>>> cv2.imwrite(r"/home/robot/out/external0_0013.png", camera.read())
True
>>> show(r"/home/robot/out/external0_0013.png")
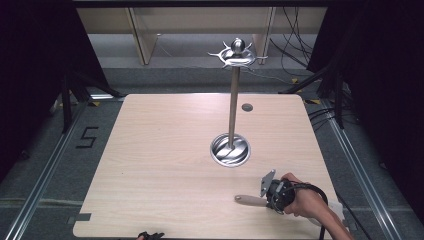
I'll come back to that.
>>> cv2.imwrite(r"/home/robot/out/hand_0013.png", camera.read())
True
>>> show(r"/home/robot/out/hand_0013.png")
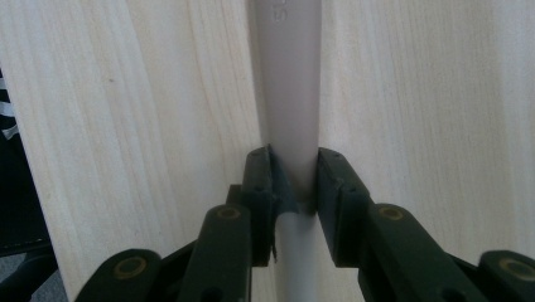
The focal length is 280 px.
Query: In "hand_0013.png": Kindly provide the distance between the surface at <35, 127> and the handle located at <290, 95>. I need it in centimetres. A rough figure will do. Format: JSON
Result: {"result_cm": 11}
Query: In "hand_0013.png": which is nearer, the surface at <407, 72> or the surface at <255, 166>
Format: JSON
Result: {"result": "surface at <255, 166>"}
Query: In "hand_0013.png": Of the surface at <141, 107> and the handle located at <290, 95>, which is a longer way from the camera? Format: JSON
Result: {"result": "surface at <141, 107>"}
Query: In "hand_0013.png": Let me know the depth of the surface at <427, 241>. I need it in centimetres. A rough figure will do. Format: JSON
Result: {"result_cm": 6}
